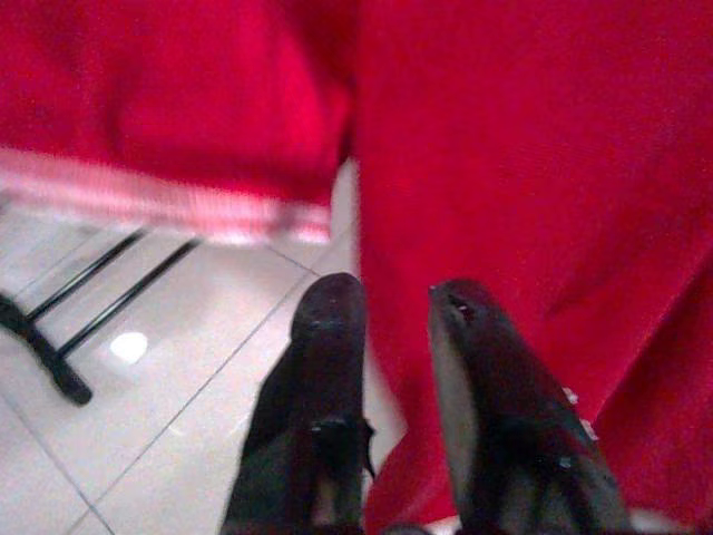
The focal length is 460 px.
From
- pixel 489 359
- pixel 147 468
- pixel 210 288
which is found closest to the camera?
pixel 489 359

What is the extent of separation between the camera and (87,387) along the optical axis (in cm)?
78.0

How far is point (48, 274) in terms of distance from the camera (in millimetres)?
918

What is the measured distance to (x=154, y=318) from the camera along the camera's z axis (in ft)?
2.814

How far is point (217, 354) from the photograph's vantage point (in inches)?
31.79

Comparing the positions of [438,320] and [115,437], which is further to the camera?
[115,437]

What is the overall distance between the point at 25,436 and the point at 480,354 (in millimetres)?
904

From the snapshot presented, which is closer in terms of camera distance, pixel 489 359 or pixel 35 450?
pixel 489 359

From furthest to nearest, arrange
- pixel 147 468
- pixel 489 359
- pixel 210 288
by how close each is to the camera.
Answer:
pixel 210 288, pixel 147 468, pixel 489 359

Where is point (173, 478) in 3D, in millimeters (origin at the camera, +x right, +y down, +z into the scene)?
(-286, 322, 695)

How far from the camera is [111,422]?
744mm

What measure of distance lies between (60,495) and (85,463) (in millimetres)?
50

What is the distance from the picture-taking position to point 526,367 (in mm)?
68

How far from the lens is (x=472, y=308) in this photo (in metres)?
0.082

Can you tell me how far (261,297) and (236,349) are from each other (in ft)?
0.361

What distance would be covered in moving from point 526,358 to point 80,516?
32.47 inches

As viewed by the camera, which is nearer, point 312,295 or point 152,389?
point 312,295

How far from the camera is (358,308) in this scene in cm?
8.1

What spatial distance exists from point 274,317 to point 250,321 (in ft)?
0.150

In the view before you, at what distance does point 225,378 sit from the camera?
78.2 cm

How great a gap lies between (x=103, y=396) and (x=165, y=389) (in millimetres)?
103

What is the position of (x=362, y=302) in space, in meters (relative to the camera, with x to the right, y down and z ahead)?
(0.001, 0.006, 0.084)

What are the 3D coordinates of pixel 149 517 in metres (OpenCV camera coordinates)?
(-0.308, 0.366, 0.666)
